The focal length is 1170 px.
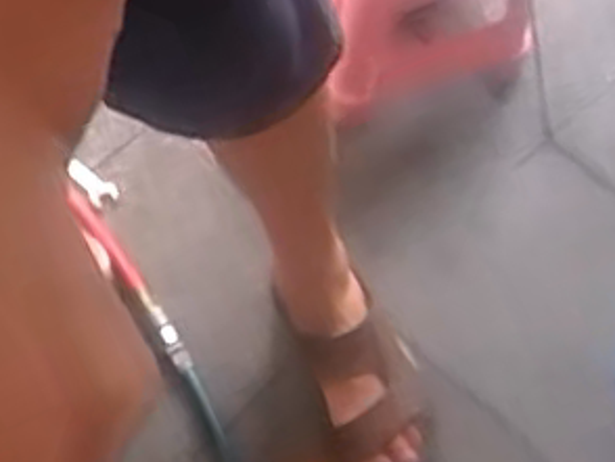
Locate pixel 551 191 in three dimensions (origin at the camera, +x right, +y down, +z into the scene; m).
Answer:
(0.258, -0.042, 1.234)

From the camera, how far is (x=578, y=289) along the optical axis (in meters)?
1.159

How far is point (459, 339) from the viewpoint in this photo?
1.140 metres

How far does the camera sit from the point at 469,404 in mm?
1103

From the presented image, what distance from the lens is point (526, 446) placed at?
108.7 centimetres

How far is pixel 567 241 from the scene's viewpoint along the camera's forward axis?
1.198m

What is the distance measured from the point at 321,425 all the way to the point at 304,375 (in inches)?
1.87

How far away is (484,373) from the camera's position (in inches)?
44.06

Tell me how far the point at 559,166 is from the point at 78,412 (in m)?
1.072

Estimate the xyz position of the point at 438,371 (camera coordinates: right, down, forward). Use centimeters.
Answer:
(12.5, 13.4, 111.7)

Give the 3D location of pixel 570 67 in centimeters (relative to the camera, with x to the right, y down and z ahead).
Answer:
(31.5, -19.6, 139.8)

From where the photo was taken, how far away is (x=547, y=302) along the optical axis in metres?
1.156

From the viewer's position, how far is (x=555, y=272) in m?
1.173

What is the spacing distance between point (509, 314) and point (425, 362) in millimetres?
100

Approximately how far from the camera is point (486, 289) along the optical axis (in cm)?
116.6
